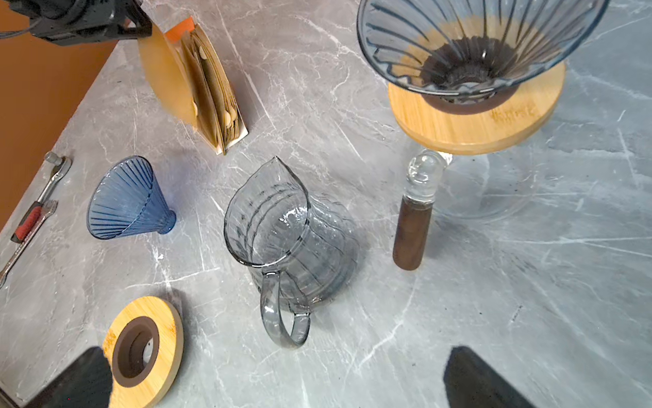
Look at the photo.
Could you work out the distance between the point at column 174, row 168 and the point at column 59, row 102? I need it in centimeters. 41.4
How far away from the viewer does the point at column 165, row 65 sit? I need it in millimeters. 378
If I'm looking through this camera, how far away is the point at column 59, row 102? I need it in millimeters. 645
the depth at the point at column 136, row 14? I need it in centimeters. 32.6
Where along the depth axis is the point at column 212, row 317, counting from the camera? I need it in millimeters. 363
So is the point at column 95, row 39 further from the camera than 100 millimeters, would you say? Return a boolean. True
